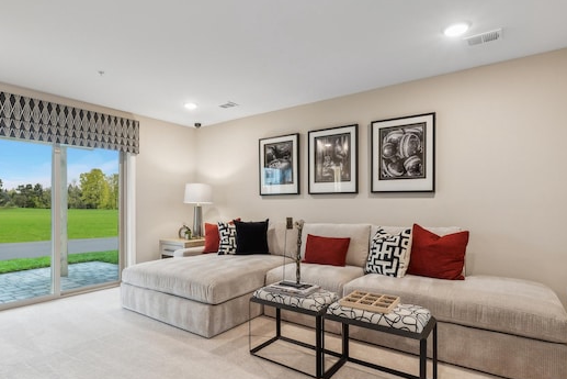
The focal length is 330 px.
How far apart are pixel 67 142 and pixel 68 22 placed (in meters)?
2.04

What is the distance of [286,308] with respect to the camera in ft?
7.81

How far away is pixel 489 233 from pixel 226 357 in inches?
105

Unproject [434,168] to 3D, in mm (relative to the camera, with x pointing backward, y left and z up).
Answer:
(-3523, -1558, 207)

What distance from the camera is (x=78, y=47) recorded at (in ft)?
8.95

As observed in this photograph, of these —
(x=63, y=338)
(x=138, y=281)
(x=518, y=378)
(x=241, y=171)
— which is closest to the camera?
(x=518, y=378)

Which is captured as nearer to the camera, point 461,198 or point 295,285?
point 295,285

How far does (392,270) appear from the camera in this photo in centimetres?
305

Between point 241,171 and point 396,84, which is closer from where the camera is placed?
point 396,84

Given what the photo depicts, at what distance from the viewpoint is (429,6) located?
7.65 feet

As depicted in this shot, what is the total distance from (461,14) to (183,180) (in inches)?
170

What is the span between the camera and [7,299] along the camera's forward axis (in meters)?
3.51

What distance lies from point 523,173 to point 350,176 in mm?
1637

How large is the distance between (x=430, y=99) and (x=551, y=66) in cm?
95

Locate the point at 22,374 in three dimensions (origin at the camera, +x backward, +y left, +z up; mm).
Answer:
(-2095, 1814, -1280)

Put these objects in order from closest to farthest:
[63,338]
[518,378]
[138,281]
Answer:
1. [518,378]
2. [63,338]
3. [138,281]

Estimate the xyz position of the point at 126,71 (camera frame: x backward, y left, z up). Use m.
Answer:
(-3.26, 1.59, 1.18)

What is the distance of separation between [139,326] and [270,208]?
2.34 m

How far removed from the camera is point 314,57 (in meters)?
3.08

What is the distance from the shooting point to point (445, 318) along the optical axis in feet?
8.03

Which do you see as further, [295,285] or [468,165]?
[468,165]

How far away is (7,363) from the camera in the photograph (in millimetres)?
2232

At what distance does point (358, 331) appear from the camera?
2.81 meters
